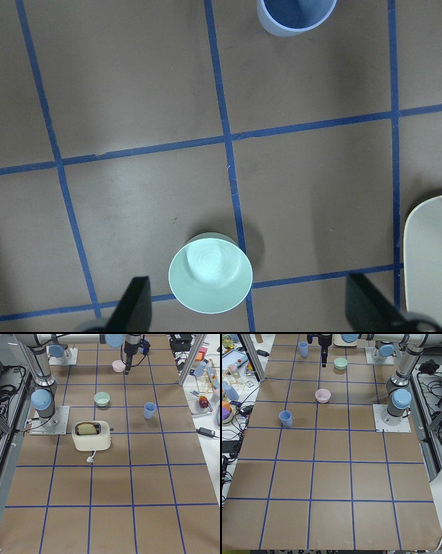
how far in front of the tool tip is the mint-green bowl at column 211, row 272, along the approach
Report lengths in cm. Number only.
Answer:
32.4
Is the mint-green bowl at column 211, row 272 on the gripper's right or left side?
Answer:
left
